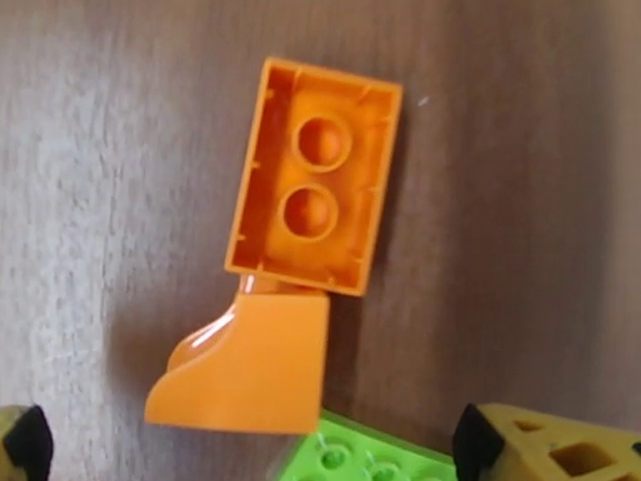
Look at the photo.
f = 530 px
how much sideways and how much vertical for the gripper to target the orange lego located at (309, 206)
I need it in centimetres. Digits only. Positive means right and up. +0.7, +2.5
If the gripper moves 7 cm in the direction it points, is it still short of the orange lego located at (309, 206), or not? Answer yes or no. No
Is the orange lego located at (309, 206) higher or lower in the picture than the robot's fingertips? Higher
